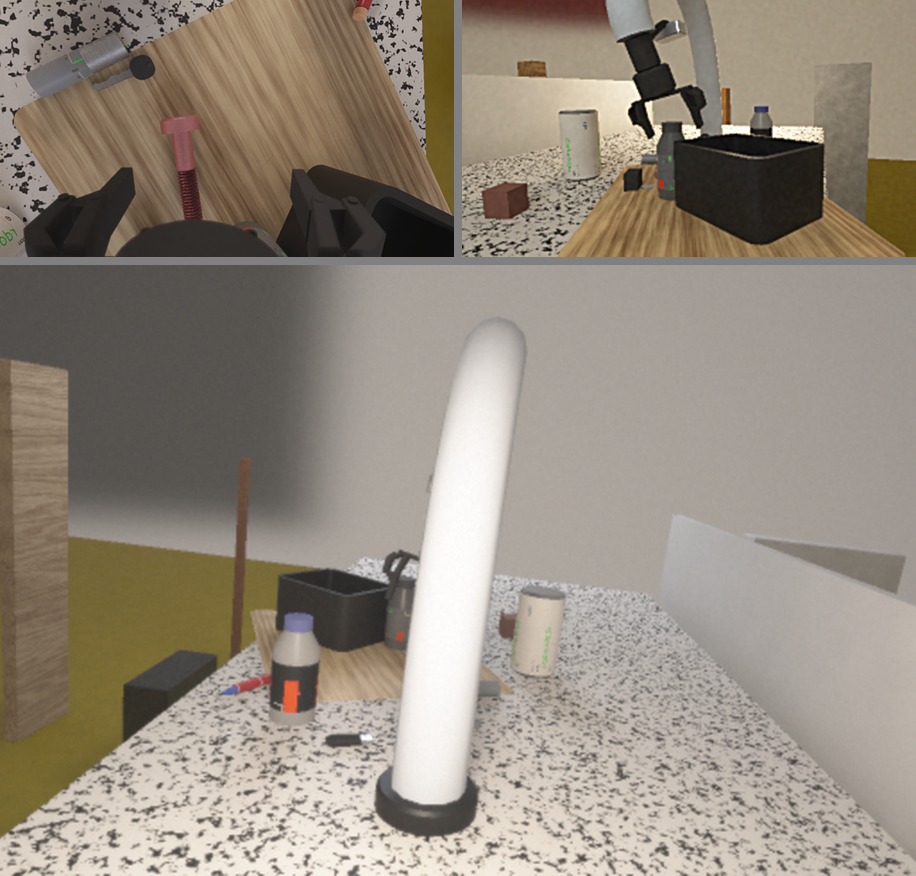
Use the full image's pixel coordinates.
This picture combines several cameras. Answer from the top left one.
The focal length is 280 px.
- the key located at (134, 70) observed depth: 8.9 inches
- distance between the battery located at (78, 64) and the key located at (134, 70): 1.6 inches
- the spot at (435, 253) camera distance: 10.6 inches
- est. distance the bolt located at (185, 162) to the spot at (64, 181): 3.9 inches
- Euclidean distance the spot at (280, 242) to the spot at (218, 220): 2.3 inches
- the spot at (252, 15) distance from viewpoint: 9.7 inches
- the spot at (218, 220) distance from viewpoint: 9.8 inches
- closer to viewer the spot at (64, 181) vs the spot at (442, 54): The spot at (64, 181)
